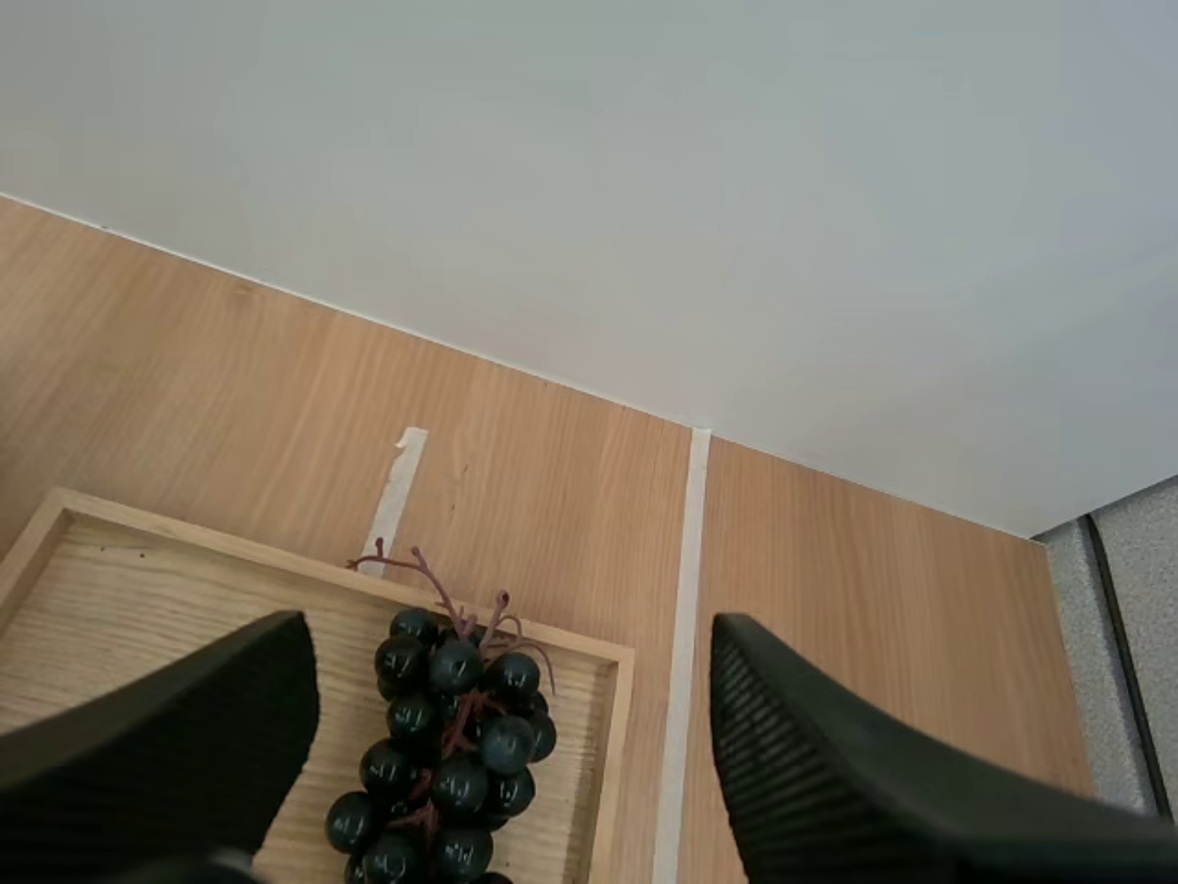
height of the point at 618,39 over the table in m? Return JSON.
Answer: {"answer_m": 0.205}
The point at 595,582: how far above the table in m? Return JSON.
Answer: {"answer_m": 0.000}
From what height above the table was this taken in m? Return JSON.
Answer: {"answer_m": 0.342}
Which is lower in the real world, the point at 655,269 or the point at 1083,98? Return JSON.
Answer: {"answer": "point at 655,269"}
